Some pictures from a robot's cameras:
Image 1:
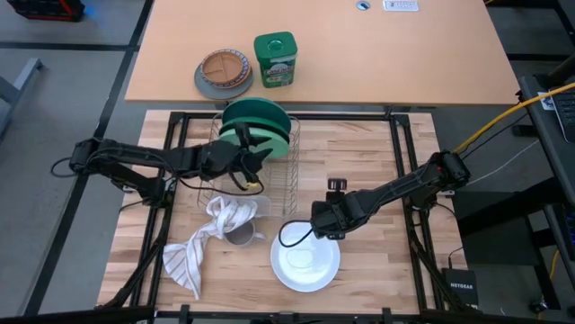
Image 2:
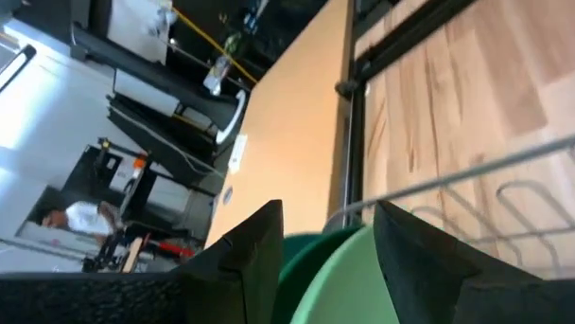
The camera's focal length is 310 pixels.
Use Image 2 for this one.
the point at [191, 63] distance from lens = 3.73 meters.
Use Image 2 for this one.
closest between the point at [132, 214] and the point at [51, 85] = The point at [132, 214].
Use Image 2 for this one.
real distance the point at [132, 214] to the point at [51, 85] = 1.90 meters.
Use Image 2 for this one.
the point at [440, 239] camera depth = 0.07 meters.
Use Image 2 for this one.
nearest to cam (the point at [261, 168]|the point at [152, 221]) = The point at [261, 168].
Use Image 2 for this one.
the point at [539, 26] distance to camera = 0.37 meters.
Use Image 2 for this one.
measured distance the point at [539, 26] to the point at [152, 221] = 3.31 meters.
